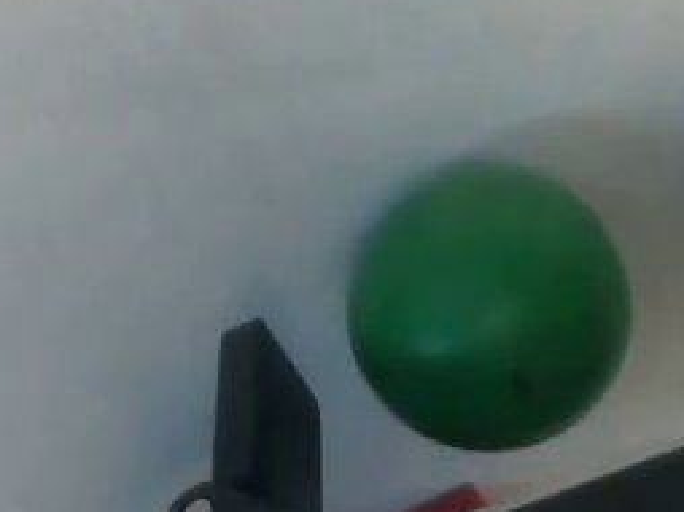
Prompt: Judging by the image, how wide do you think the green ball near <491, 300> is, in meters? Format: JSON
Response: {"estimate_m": 0.042}

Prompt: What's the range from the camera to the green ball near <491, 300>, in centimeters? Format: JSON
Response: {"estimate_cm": 23.2}

